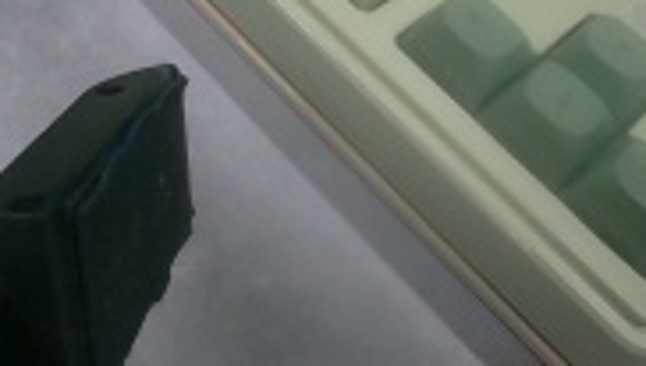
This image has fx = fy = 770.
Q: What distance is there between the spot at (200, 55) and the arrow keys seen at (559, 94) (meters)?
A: 0.068 meters
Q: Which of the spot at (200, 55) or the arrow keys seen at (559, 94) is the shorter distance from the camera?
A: The arrow keys seen at (559, 94)
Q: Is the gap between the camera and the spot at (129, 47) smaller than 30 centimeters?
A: Yes
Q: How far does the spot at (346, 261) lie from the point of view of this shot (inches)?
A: 5.3 inches
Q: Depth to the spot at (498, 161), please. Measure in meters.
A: 0.125 meters
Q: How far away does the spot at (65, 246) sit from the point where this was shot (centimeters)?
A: 6.9 centimeters
